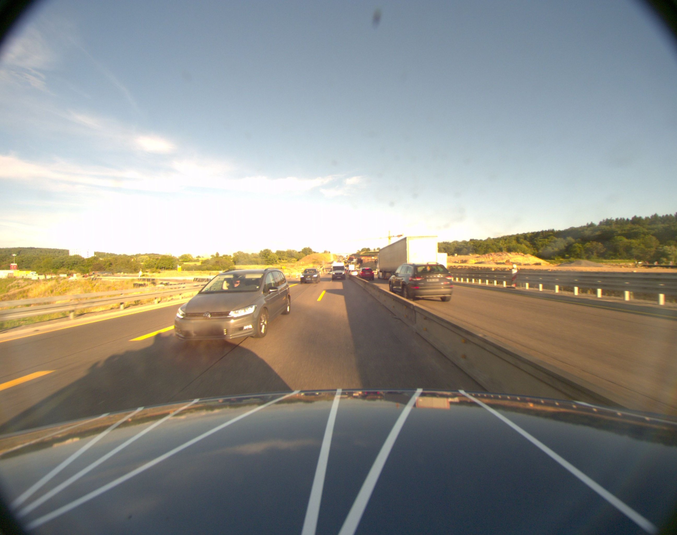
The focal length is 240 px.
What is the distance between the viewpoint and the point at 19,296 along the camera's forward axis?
62.7 m

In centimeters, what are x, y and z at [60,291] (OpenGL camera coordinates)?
(-7349, -565, -6247)

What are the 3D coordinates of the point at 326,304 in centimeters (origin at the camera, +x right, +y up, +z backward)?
(-63, -159, -1093)

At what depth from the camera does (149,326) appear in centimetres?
770

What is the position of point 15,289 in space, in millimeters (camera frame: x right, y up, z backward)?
(-92965, -5460, -68063)

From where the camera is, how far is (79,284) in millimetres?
62047

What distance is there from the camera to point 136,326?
7899 mm

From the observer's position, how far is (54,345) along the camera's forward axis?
236 inches

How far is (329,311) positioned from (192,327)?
5.12 m

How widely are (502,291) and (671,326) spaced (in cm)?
794

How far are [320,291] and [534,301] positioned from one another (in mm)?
12282

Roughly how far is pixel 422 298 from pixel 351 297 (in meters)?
6.10

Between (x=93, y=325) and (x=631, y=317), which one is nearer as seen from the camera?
(x=631, y=317)

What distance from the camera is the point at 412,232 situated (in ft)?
58.9

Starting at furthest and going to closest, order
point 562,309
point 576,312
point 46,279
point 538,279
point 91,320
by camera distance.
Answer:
point 46,279 → point 538,279 → point 91,320 → point 562,309 → point 576,312

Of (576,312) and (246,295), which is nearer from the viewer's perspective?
(246,295)

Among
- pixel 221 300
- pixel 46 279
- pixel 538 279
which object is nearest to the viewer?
pixel 221 300

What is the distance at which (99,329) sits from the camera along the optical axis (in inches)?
302

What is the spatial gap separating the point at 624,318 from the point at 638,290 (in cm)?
365

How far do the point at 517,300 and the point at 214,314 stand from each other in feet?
38.2

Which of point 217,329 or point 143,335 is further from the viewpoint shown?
point 143,335

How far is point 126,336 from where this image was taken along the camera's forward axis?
670 centimetres

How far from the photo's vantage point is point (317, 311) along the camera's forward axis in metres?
9.36
